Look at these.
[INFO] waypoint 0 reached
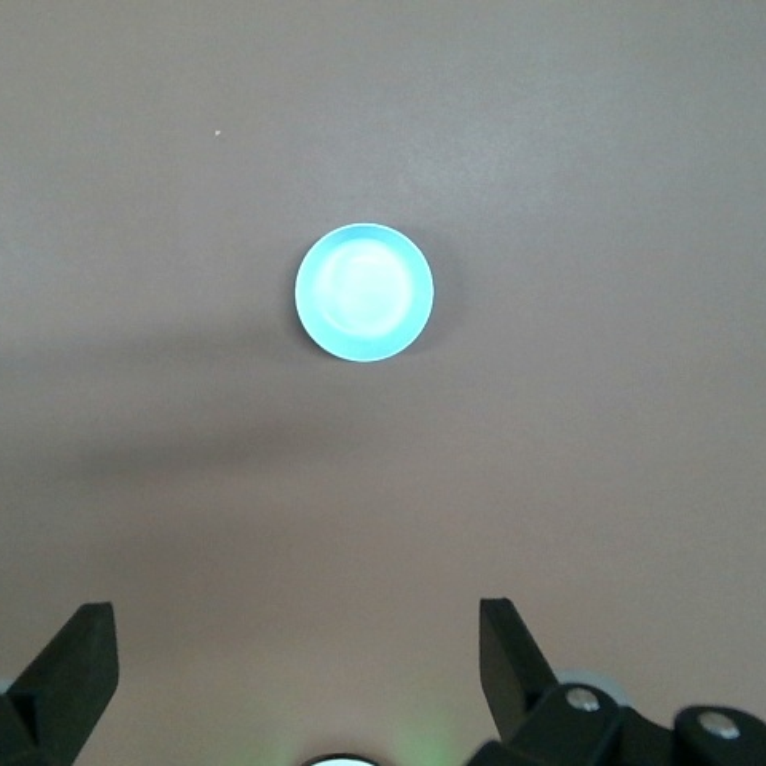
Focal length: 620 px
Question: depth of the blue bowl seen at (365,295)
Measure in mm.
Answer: roughly 567 millimeters

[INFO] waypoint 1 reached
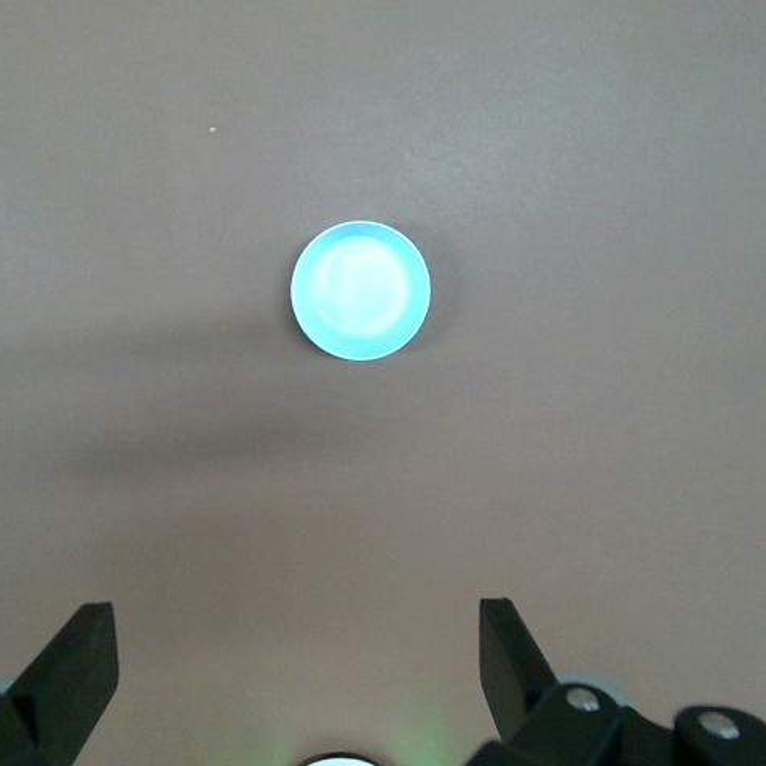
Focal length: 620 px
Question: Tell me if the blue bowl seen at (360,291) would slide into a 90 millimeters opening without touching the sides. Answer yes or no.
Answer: no

